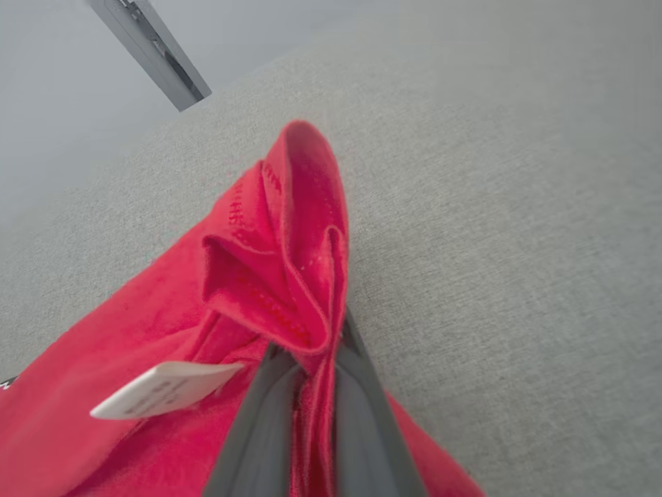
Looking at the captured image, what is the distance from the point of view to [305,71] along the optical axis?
0.273 metres

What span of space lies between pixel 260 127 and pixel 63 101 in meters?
0.519

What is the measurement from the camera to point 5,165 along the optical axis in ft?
1.963

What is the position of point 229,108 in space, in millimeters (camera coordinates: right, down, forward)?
(-84, -116, 287)

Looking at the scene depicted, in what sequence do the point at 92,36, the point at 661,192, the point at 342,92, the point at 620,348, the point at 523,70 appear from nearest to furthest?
the point at 620,348 → the point at 661,192 → the point at 523,70 → the point at 342,92 → the point at 92,36

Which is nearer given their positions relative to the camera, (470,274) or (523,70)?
(470,274)

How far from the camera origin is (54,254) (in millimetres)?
258

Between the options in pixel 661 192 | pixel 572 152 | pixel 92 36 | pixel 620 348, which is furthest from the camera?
pixel 92 36

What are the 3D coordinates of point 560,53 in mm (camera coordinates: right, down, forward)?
(120, -102, 189)

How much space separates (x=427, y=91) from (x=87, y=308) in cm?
24.5

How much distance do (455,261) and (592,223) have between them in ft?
0.174

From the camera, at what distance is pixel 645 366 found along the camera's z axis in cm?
10.9

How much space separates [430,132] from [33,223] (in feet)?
1.204

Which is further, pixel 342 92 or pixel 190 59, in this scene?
pixel 190 59

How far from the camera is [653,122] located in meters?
0.151

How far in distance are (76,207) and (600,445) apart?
1.237ft

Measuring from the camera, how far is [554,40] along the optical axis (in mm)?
195

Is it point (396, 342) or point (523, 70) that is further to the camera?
point (523, 70)

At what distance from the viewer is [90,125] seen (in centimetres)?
58.6

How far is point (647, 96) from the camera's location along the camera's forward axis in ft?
0.521

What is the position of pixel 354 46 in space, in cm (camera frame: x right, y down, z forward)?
(1.7, -15.1, 26.6)

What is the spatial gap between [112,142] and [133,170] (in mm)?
418

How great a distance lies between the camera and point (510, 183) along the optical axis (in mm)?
157
